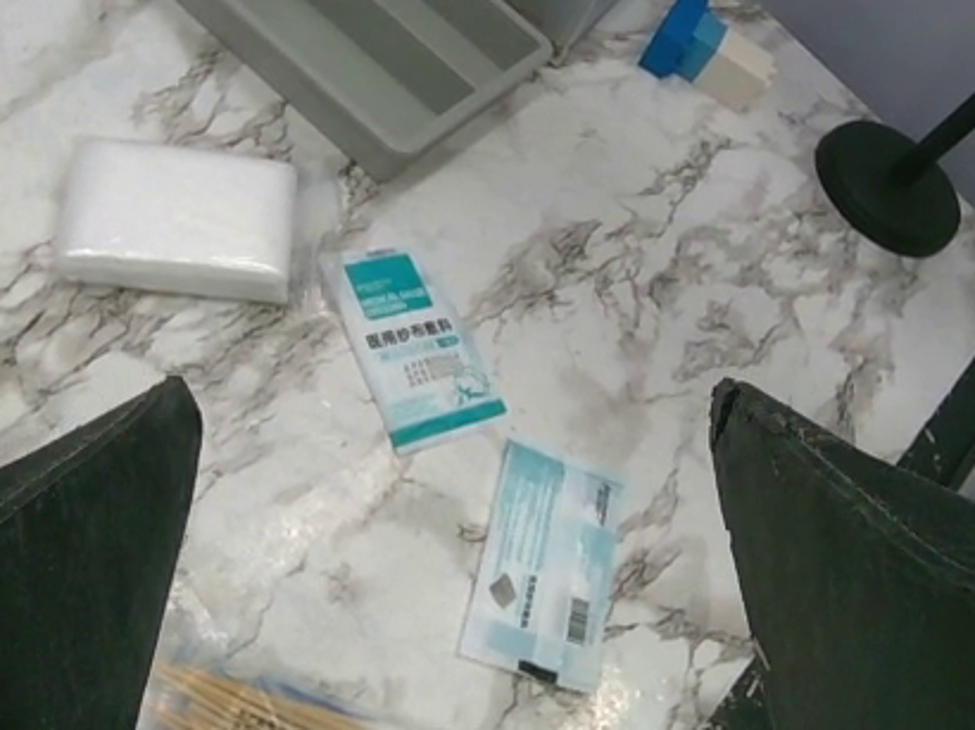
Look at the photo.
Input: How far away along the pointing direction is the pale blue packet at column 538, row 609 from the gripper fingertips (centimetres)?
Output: About 6.5 cm along the axis.
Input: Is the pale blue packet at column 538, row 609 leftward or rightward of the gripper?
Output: It's right for the pale blue packet at column 538, row 609.
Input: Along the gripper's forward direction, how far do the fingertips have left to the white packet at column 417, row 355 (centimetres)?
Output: 17.1 cm ahead.
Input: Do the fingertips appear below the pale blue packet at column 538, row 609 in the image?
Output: No.
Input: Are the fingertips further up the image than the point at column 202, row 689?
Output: Yes.
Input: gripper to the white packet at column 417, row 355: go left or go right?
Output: Pretty sure it's left.
